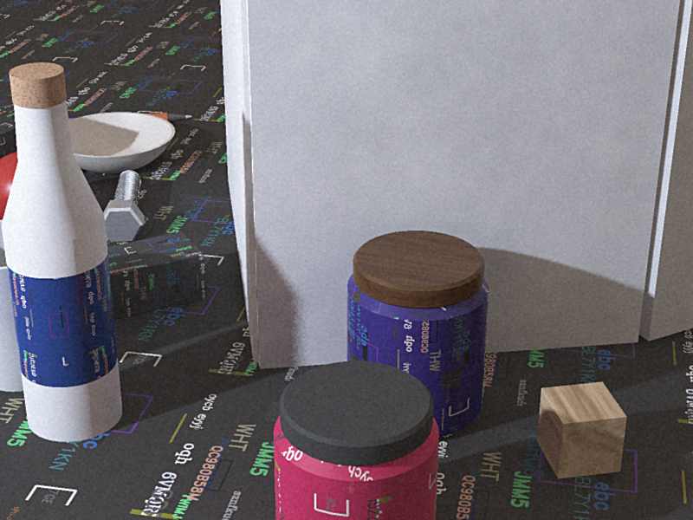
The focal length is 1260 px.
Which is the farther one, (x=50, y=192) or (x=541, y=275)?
(x=541, y=275)

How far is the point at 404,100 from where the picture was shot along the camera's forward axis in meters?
0.789

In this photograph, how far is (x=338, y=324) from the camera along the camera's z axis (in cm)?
85.5

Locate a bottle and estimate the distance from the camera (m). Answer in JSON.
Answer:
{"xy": [58, 270], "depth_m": 0.731}

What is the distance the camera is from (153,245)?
0.947 meters

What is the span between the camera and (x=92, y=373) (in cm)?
77.0

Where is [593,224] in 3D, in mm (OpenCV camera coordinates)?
(167, -24, 847)

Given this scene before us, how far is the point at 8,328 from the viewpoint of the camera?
80.7 cm

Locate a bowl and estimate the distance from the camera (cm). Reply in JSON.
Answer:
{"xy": [119, 140], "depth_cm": 122.2}

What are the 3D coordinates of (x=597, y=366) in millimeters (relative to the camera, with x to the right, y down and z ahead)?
(173, 73, 866)

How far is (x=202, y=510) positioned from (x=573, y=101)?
1.130 ft

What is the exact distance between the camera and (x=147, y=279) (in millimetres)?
920

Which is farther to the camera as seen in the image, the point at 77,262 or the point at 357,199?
the point at 357,199

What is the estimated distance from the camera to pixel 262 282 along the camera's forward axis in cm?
83.2

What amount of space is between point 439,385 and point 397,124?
167 millimetres

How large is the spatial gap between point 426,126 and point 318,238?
0.336 feet

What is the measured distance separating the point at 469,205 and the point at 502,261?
49mm

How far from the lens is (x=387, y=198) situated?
2.682ft

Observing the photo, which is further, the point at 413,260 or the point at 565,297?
the point at 565,297
